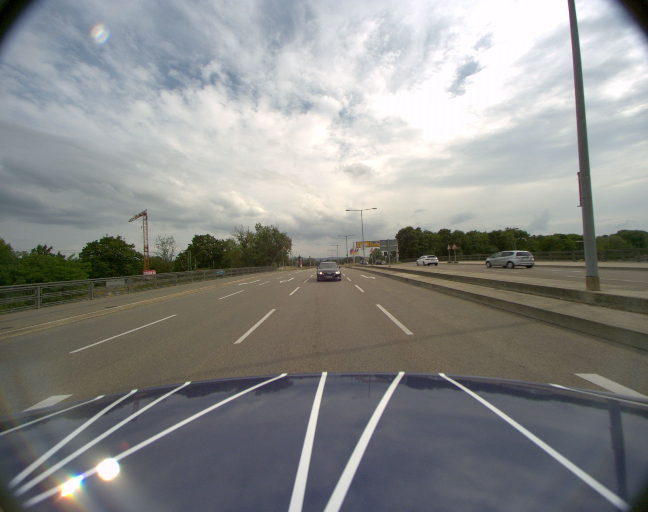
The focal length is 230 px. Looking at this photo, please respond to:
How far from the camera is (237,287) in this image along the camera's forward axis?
1661 centimetres

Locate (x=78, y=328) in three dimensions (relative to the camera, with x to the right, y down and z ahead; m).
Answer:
(-7.68, 2.17, 7.07)

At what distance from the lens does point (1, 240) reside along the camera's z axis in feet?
140

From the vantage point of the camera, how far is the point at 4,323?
295 inches

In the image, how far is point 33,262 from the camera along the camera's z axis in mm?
45034

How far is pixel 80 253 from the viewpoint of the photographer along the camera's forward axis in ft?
190

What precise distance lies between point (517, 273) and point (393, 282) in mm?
8109

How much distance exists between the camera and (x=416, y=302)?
8.38 metres

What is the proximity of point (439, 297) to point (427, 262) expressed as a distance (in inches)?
924

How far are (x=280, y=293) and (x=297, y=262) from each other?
6583 centimetres

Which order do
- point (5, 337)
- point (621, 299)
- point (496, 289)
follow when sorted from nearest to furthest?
point (621, 299) < point (5, 337) < point (496, 289)

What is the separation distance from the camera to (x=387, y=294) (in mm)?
10423

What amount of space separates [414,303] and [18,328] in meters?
12.4

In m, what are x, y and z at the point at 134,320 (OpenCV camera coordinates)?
(-6.55, 2.11, 7.83)

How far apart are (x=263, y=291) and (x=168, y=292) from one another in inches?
241

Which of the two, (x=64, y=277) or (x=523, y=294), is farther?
(x=64, y=277)

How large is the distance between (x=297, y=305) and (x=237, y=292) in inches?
269

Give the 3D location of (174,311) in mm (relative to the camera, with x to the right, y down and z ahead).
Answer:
(-5931, 2073, 8963)

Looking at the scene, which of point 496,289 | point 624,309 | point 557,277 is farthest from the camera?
point 557,277

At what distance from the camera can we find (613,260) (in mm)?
18541

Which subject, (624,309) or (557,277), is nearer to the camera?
(624,309)

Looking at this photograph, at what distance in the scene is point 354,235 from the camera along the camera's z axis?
248 ft

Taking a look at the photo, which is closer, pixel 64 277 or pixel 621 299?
pixel 621 299
